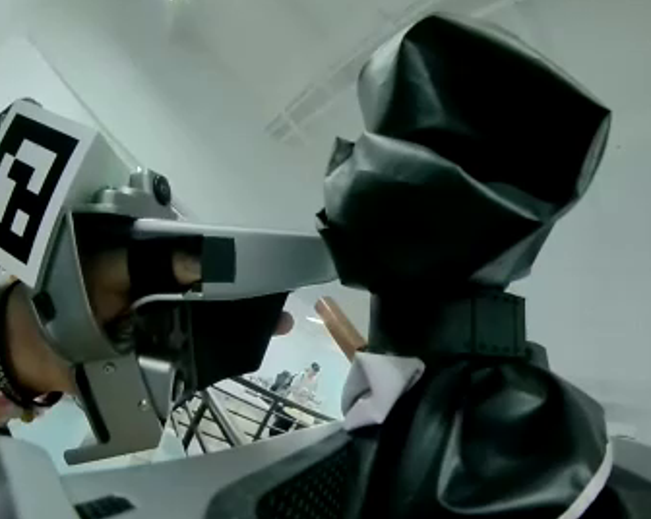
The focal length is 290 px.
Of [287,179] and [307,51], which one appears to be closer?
[307,51]

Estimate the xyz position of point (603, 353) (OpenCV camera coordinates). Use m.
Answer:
(3.825, 1.382, 2.758)

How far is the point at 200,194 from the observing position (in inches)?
154.84

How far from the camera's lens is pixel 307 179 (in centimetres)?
383.4

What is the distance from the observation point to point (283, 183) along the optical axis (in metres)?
3.903

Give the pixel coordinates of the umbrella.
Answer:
(467, 167)

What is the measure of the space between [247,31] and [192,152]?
5.167 feet

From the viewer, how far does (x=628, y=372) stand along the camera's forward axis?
8.553 ft

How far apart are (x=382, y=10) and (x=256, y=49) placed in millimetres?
1472

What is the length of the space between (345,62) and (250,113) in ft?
5.397

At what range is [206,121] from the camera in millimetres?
3525

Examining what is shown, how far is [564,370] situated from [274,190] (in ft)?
18.120

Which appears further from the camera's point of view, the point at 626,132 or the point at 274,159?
the point at 274,159

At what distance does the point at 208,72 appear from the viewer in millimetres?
3247

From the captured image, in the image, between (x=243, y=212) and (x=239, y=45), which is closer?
(x=239, y=45)

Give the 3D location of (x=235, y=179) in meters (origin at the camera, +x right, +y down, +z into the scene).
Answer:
(-1.170, -1.004, 3.893)

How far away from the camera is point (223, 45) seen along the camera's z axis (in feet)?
9.489

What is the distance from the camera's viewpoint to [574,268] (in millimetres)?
2323
